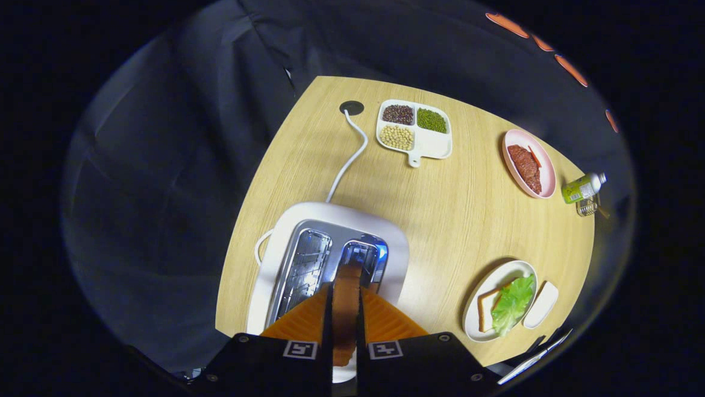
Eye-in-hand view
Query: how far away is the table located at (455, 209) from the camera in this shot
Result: 32.8 centimetres.
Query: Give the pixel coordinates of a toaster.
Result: (293, 239)
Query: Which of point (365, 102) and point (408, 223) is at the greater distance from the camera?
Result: Point (365, 102).
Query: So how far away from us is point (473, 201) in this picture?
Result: 33.1 centimetres.
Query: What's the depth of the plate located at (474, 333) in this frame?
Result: 23.0 centimetres.
